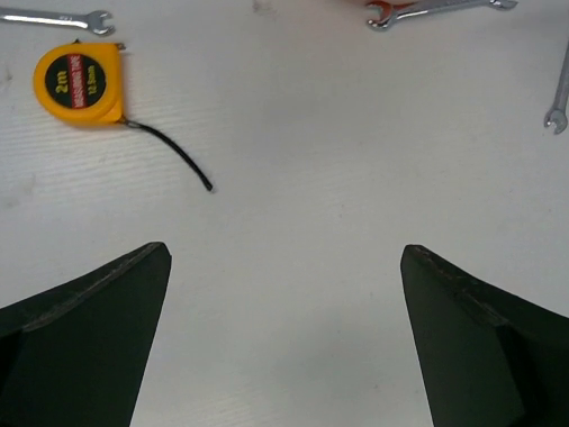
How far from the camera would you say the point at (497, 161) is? 37.4 cm
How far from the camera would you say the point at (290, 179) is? 34.4 cm
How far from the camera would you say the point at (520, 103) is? 38.0 cm
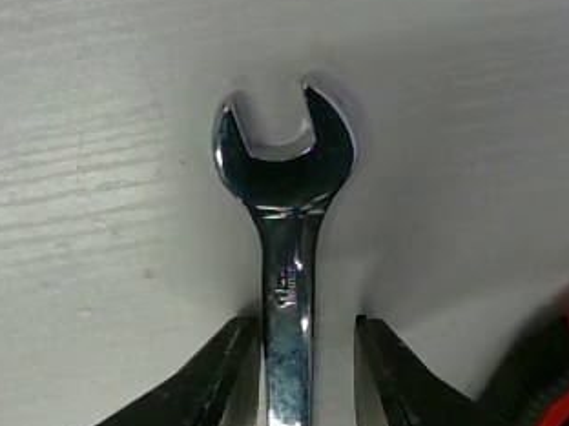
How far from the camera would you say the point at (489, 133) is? 12.5 cm
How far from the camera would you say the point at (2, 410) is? 16.1 cm
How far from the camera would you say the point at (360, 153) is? 12.7 cm
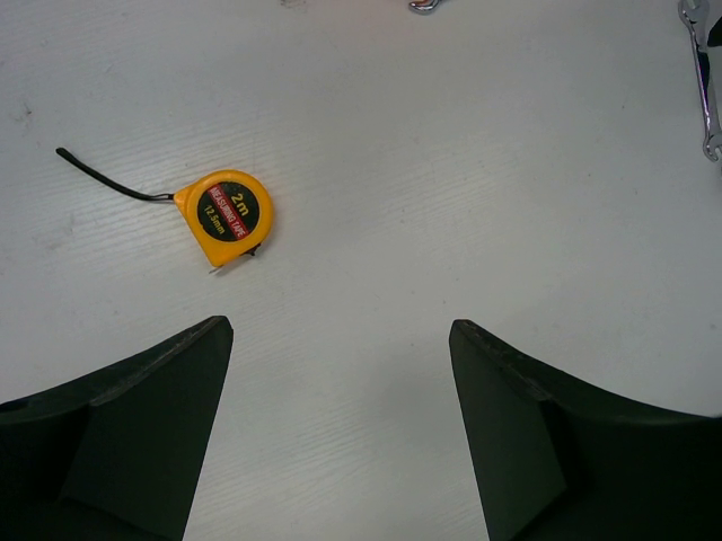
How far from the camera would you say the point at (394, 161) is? 32.2 cm
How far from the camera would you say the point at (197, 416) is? 12.1 cm
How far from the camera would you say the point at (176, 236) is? 30.2 cm
